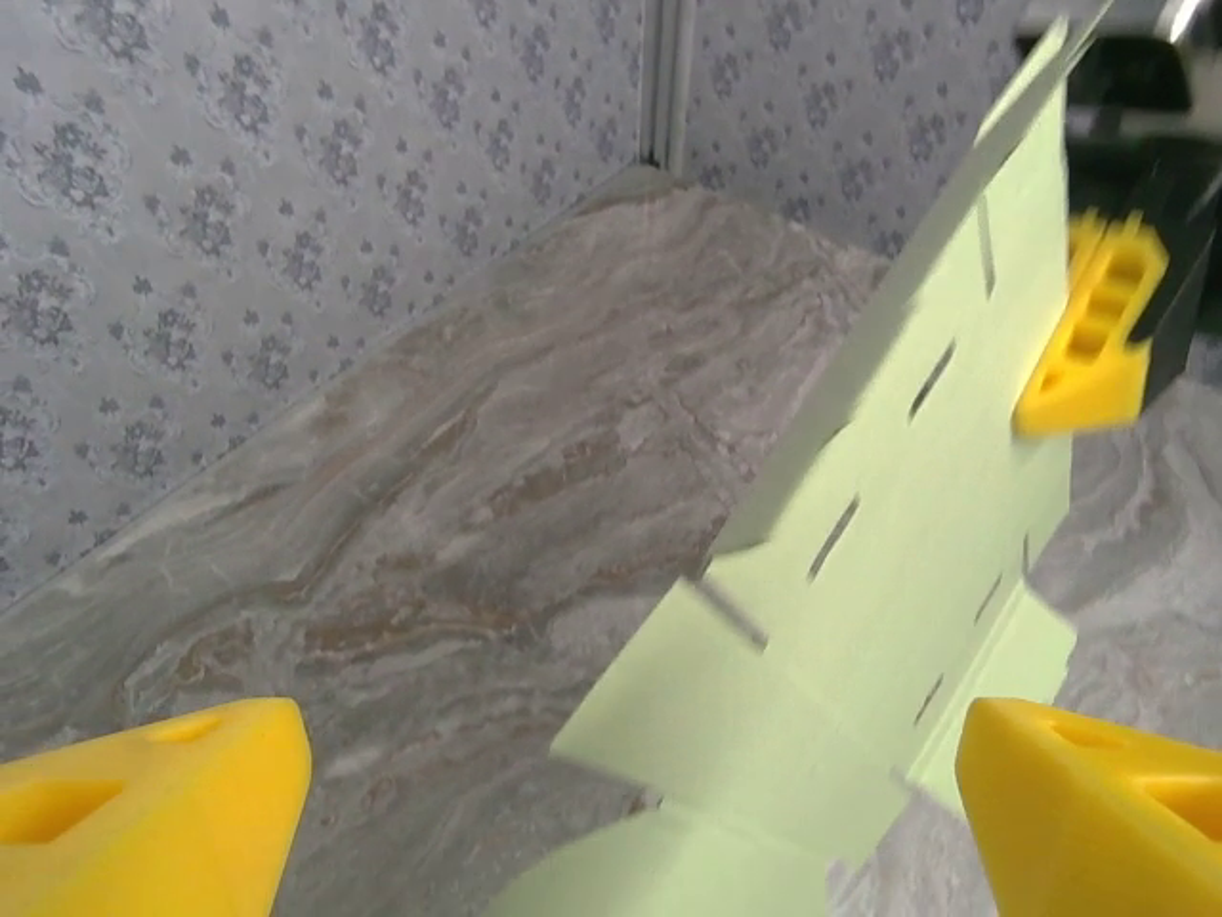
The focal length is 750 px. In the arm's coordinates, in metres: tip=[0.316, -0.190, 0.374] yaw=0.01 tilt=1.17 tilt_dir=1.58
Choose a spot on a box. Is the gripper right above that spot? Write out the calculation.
Box: at (898, 574)
Going straight down, the gripper lands at: (630, 898)
Offset right in the picture ≈ 0.073 m
Offset up in the picture ≈ 0.075 m
Picture right, in the arm's axes = (cos(yaw), sin(yaw)) = (cos(0.01), sin(0.01)) = (1.000, 0.010)
Picture up, in the arm's axes = (-sin(yaw), cos(yaw)) = (-0.010, 1.000)
Move = offset right × picture right + offset up × picture up = 0.073 × (1.000, 0.010) + 0.075 × (-0.010, 1.000) = (0.072, 0.076) m
Goal = tip + move = (0.316, -0.190) + (0.072, 0.076) = (0.388, -0.114) m
Length of the move = √(0.072² + 0.076²) = 0.105 m
Lined up (within 0.02 m)? 0.105 ≥ 0.02, so no
